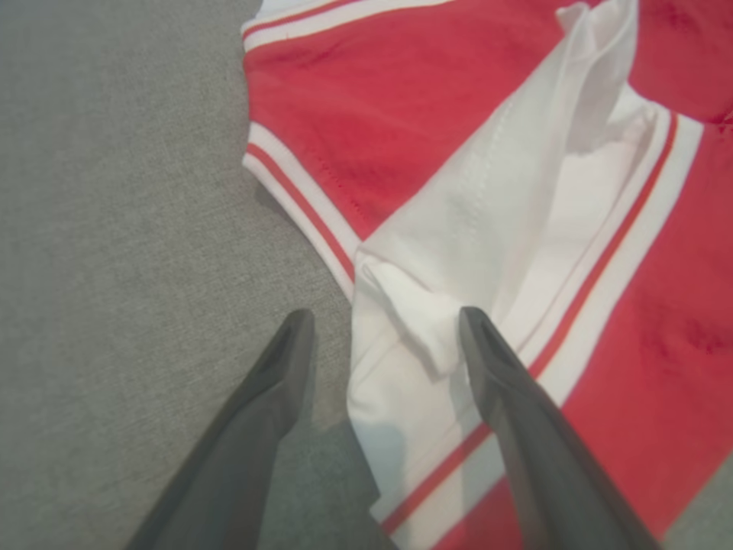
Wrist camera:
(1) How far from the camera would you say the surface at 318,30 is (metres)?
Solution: 0.156 metres
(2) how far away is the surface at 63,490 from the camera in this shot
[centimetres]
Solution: 10.1 centimetres
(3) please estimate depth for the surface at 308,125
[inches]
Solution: 5.5 inches
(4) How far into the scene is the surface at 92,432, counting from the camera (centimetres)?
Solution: 10.7 centimetres
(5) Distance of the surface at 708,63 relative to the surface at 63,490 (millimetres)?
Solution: 299 millimetres
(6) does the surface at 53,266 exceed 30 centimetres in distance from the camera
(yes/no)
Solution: no
